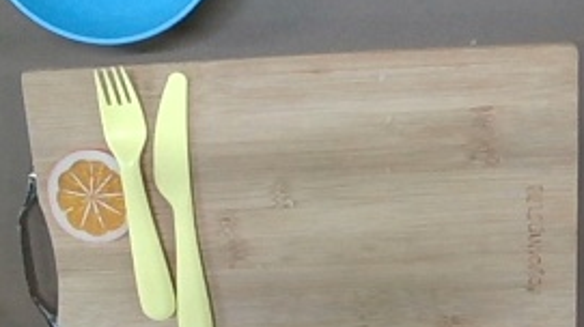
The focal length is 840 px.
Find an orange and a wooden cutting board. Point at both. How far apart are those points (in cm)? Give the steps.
Orange: at (87, 205), depth ≈ 50.9 cm
Wooden cutting board: at (388, 194), depth ≈ 50.8 cm
Offset in the image plane ≈ 18.4 cm
Depth offset = 50.9 - 50.8 = 0.1 cm
Total distance = √(offset in the image plane² + depth offset²) = √(18.4² + 0.1²) = 18.4 cm
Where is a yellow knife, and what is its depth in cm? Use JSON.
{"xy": [173, 115], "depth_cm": 49.7}
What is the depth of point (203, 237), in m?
0.517
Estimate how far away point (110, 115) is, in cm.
49.6
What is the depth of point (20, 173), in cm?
52.1
